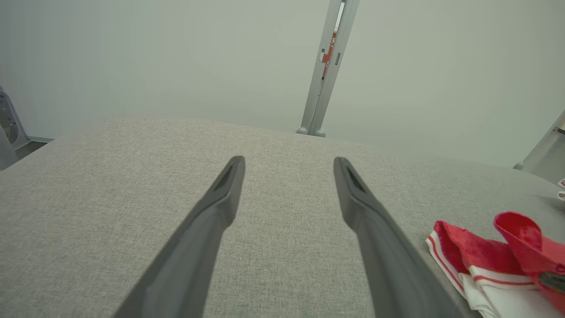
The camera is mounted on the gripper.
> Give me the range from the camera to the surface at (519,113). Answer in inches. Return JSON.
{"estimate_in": 30.4}
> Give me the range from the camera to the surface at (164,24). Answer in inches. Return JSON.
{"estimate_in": 22.9}
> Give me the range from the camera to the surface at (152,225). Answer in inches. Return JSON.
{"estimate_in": 8.1}
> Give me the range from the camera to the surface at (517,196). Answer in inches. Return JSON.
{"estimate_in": 14.5}
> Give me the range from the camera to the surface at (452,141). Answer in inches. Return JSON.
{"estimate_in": 32.3}
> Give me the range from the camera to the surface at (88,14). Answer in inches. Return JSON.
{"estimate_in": 21.9}
